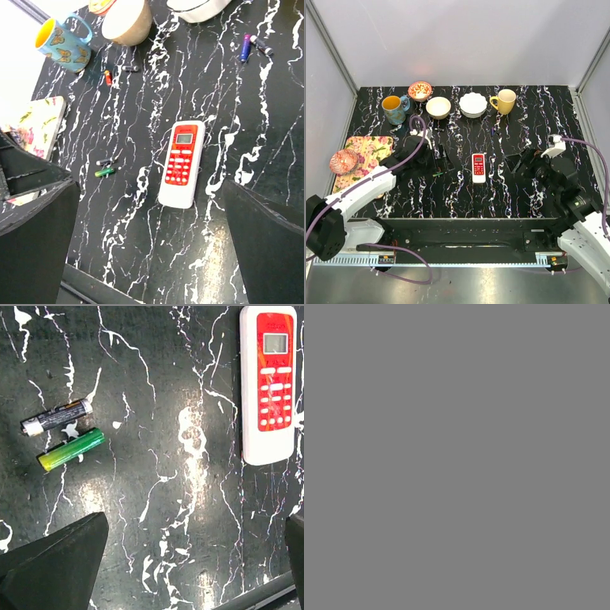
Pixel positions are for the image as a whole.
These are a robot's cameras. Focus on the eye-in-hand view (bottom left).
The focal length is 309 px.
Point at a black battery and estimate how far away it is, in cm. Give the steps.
Position in the image: (56, 416)
Edges: (21, 430), (90, 404)
Size in the image = √((90 - 21)² + (430 - 404)²) = 74 px
Actual size ≈ 4.4 cm
Depth = focal length · actual size / size in the image = 309 · 4.4 / 74 = 18.4 cm
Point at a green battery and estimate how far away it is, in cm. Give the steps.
Position in the image: (70, 449)
Edges: (41, 464), (103, 434)
Size in the image = √((103 - 41)² + (464 - 434)²) = 69 px
Actual size ≈ 4.3 cm
Depth = focal length · actual size / size in the image = 309 · 4.3 / 69 = 19.3 cm
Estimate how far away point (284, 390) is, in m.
0.27
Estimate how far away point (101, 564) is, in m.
0.24
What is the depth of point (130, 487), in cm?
23.7
